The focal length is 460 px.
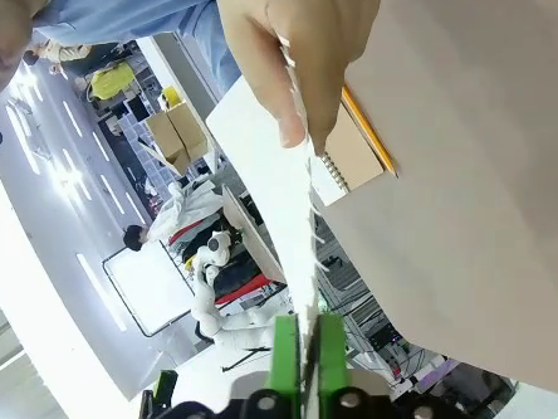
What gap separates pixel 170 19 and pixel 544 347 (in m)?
0.633

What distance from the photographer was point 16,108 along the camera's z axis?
14.912 feet

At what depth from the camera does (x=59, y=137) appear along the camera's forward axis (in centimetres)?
496.8

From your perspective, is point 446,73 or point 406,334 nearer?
point 446,73

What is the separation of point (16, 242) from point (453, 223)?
4360mm

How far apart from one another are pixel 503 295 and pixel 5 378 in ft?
15.013

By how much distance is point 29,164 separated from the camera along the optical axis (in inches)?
175.97

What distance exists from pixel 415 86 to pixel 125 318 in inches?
199.25

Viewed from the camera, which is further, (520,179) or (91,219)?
(91,219)

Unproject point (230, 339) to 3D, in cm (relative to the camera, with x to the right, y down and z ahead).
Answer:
(-30.6, 79.7, 273.7)

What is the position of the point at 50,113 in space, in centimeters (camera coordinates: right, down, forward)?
(-275.9, -114.7, 495.8)

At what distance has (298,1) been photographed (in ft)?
0.570

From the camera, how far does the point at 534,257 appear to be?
1.043 feet

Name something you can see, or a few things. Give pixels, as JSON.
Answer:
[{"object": "paper", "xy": [278, 201]}]

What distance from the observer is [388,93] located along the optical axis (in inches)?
15.26

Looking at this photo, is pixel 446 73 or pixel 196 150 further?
pixel 196 150

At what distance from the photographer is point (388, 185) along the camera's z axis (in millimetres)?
499

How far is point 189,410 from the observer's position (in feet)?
0.309
